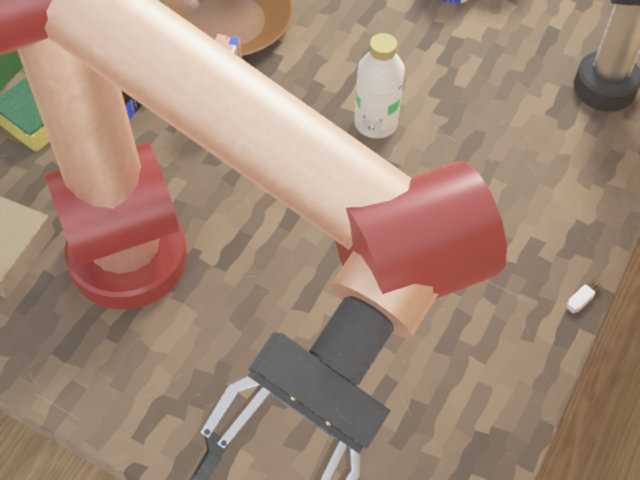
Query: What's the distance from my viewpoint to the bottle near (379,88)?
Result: Estimated at 109.4 cm.
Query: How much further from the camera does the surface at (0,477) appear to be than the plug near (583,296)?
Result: The gap is 69.6 cm.
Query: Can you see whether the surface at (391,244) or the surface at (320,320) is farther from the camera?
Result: The surface at (320,320) is the more distant one.
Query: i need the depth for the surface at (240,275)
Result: Approximately 105.9 cm.
